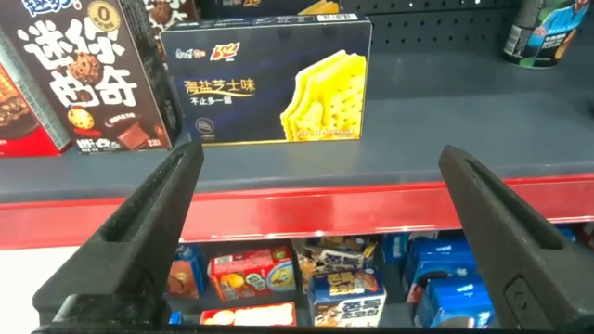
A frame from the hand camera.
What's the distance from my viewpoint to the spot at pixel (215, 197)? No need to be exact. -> 25 cm
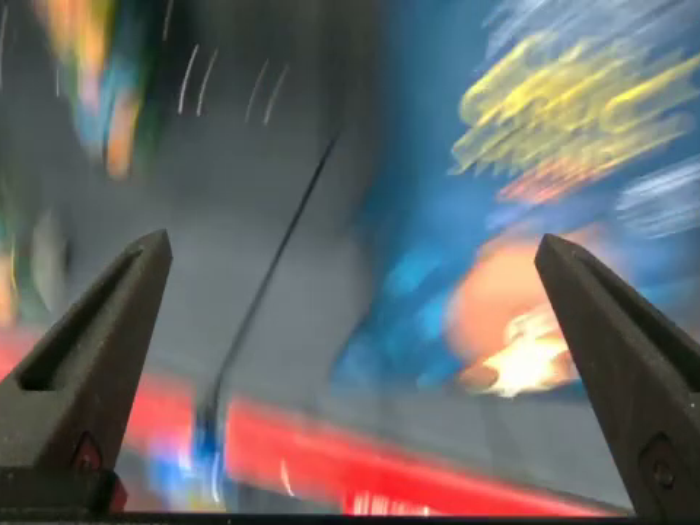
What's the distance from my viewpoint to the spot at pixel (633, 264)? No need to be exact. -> 28 cm
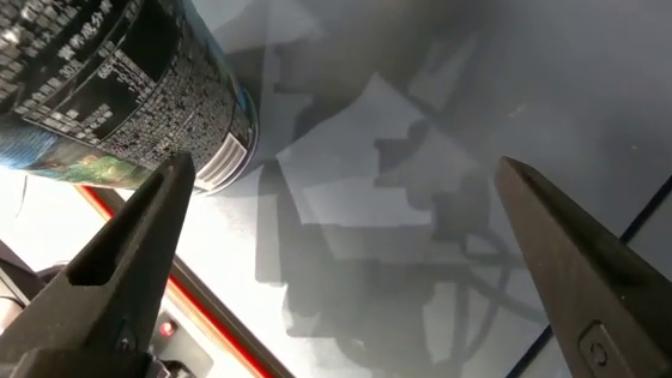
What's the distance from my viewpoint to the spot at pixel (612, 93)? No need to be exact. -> 23 cm
